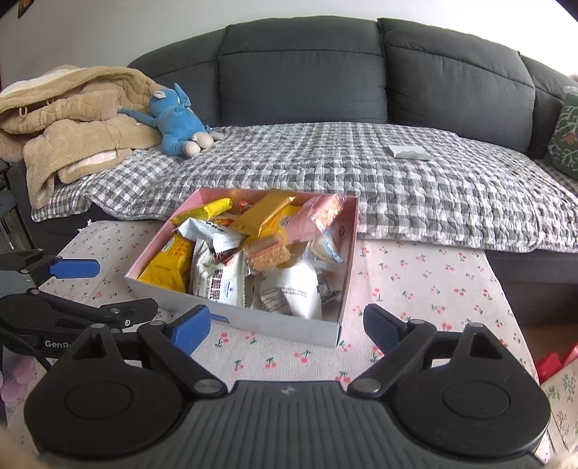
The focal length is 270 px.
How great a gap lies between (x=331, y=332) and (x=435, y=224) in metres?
0.241

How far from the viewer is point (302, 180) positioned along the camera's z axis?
1.385ft

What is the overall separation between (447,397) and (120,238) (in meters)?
0.535

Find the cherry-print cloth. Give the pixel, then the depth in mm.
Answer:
[434, 280], 304 mm

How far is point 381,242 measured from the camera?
0.376 meters

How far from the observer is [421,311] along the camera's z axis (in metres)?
0.269

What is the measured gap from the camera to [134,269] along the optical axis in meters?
0.297

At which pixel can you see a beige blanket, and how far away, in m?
(72, 123), 0.615 m

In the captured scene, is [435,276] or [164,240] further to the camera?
[164,240]

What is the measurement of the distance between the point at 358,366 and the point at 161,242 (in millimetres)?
291

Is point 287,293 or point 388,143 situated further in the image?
point 388,143

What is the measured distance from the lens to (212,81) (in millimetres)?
824

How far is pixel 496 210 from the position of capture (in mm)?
335

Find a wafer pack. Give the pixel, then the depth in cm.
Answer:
(266, 251), 26.8 cm

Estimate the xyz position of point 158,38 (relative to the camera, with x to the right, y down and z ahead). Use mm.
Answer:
(-618, -997, 896)

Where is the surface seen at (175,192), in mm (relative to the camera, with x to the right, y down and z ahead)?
(-210, -101, 474)

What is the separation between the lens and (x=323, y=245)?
288 millimetres

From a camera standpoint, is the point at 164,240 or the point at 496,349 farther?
the point at 164,240

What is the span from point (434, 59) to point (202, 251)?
0.900 meters

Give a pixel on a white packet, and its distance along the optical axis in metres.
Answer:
(410, 152), 0.420 metres

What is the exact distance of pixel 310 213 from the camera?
0.970 ft
